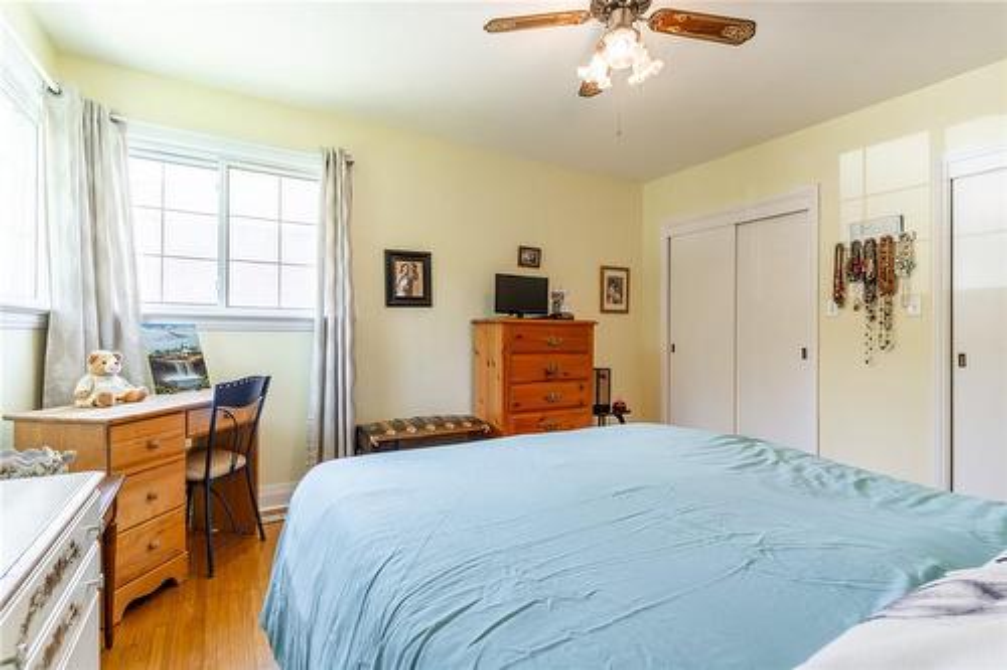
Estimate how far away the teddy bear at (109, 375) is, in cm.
212.1
